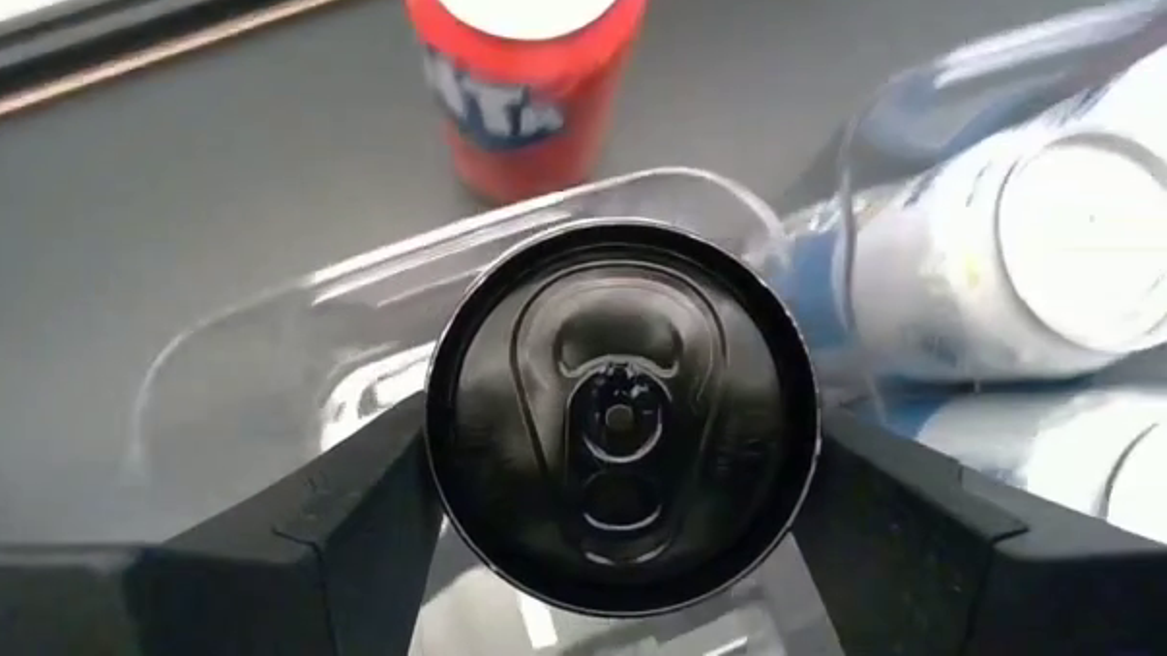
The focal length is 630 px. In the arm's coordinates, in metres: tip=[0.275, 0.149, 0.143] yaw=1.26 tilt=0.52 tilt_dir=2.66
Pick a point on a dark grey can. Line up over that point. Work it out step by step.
Dark grey can: pixel (624, 405)
Spot straight below the gripper: (611, 422)
Gap right in the image ≈ -0.002 m
Gap up in the image ≈ 0.004 m
Image right, in the arm's axes = (cos(yaw), sin(yaw)) = (cos(1.26), sin(1.26)) = (0.306, 0.952)
Image up, in the arm's axes = (-sin(yaw), cos(yaw)) = (-0.952, 0.306)
Move = gap right · image right + gap up · image up = -0.002 · (0.306, 0.952) + 0.004 · (-0.952, 0.306) = (-0.004, -0.001) m
Target = tip + move = (0.275, 0.149) + (-0.004, -0.001) = (0.271, 0.148) m
Distance to move = √((-0.004)² + (-0.001)²) = 0.004 m
Lined up already (within 0.02 m)? 0.004 < 0.02, so yes
